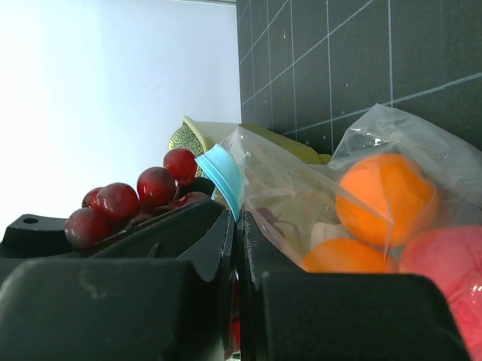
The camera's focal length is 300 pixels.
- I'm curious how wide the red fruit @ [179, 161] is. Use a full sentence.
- A grasp on the red fruit @ [179, 161] requires a jaw opening of about 2.1cm.
